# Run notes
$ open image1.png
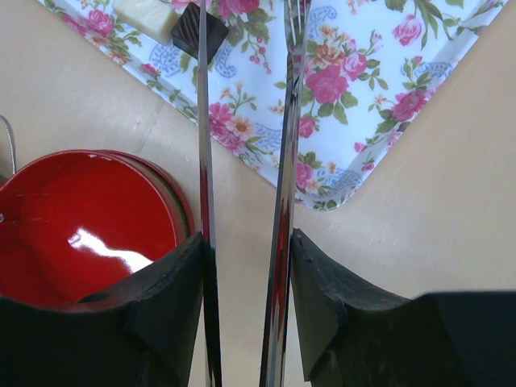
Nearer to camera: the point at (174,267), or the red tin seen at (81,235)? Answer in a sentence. The point at (174,267) is in front.
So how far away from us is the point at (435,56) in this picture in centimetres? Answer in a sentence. The camera is 20.3 centimeters from the point at (435,56).
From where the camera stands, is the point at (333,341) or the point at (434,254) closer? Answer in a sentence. Pretty sure it's the point at (333,341).
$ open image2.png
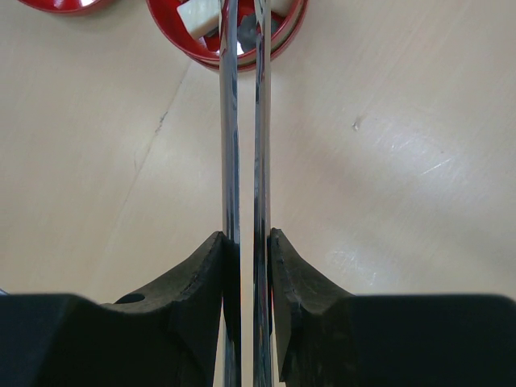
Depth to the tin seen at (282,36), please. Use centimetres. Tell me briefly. 21.5 centimeters.
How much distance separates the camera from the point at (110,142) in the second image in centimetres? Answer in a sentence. I'd estimate 28.1 centimeters.
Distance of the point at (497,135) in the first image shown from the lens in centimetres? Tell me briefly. Depth: 20.7 centimeters.
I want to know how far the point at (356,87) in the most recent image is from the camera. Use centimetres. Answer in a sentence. The depth is 23.3 centimeters.
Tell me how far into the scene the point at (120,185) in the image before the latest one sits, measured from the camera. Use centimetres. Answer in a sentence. It's roughly 20.6 centimeters from the lens.
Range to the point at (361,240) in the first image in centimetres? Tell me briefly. Estimated at 21.0 centimeters.
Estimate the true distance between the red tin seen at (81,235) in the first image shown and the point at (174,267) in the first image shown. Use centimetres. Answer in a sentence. I get 14.3 centimeters.
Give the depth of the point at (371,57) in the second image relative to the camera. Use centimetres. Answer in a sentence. It's roughly 22.7 centimeters from the lens.
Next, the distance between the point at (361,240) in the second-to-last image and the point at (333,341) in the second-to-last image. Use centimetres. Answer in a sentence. It comes to 15.4 centimeters.
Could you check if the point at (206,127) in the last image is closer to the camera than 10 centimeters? nope
